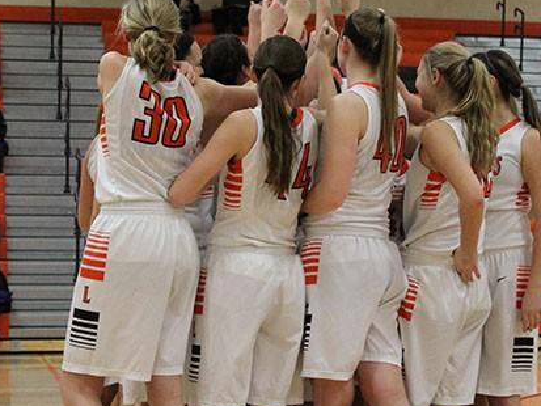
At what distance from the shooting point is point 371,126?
15.4ft

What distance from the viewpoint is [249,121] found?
4.50 metres

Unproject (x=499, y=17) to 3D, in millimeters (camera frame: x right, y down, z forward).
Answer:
(3954, -3200, 22353)

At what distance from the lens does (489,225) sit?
5.11m

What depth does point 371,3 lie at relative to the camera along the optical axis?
22087 mm

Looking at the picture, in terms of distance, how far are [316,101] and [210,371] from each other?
1178 millimetres

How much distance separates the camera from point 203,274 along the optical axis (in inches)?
184

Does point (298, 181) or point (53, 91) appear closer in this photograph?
point (298, 181)

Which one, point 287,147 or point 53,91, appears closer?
point 287,147

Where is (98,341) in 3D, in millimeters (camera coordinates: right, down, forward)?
(-570, 460, 4401)

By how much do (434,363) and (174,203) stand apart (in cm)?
116

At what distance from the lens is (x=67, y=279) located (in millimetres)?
15460

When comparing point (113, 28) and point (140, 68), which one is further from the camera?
point (113, 28)

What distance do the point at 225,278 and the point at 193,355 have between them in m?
0.32

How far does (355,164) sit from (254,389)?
87cm

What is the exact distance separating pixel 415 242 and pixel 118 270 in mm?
1186

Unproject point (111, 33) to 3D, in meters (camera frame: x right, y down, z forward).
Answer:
(-2.43, -2.60, 20.19)

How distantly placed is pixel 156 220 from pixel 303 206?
0.55 meters

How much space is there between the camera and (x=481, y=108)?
4.80m

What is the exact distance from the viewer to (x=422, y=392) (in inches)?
190

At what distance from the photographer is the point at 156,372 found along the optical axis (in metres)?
4.49
